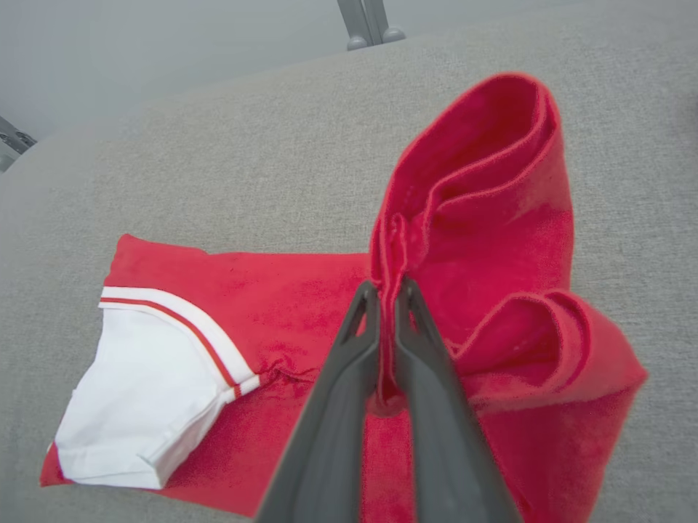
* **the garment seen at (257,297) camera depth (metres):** 0.234
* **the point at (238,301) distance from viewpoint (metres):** 0.239
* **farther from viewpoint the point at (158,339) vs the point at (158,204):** point at (158,204)
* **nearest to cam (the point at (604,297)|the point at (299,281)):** point at (604,297)
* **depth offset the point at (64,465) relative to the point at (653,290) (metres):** 0.052
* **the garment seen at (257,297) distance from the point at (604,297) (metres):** 0.200
